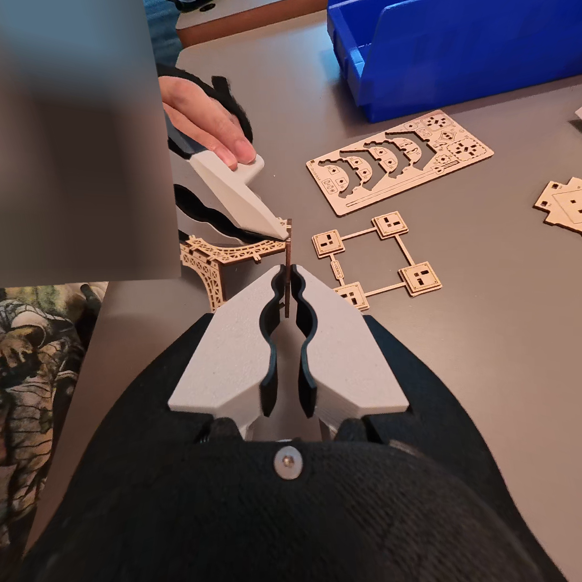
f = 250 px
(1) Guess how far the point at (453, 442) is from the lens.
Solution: 58 mm
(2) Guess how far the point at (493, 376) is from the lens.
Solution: 170 mm
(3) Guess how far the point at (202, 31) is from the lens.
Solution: 483 mm
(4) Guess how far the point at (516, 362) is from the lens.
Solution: 171 mm
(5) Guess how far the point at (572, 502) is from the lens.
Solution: 139 mm
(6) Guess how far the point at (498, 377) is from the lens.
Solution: 169 mm
